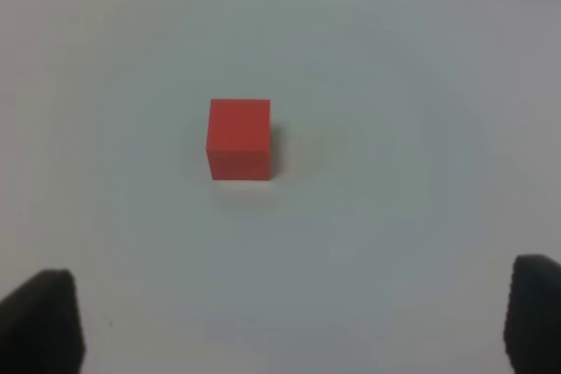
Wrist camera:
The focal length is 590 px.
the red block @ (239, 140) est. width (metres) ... 0.037
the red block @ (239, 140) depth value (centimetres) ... 33.7
